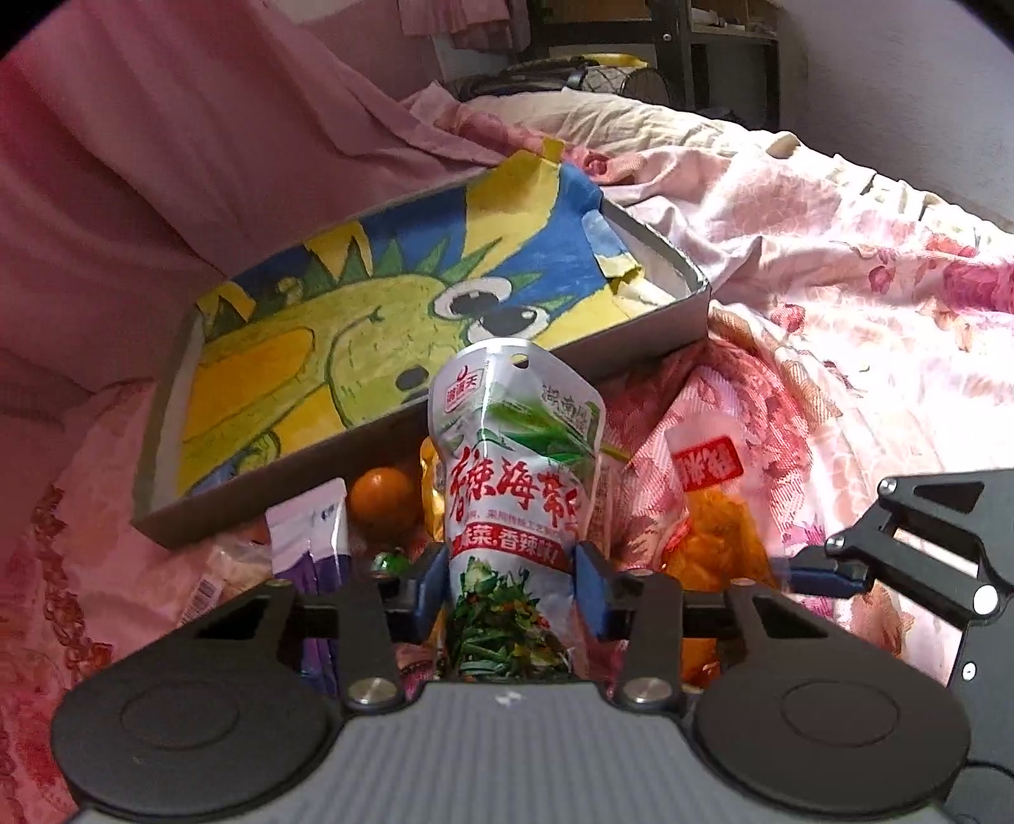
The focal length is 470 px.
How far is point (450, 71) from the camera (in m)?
0.650
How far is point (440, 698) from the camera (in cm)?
6.0
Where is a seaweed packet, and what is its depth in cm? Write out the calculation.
Location: (515, 421)
Opposite edges: (446, 508), (591, 510)
Size in the image = √((591 − 446)² + (510 − 508)²) = 145 px
Actual size ≈ 4.8 cm
Distance = focal length × actual size / size in the image = 470 × 4.8 / 145 = 15.6 cm
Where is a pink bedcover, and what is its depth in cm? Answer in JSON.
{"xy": [860, 344], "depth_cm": 24.0}
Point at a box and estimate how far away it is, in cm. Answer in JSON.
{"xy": [170, 519], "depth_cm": 21.0}
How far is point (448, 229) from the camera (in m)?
0.376
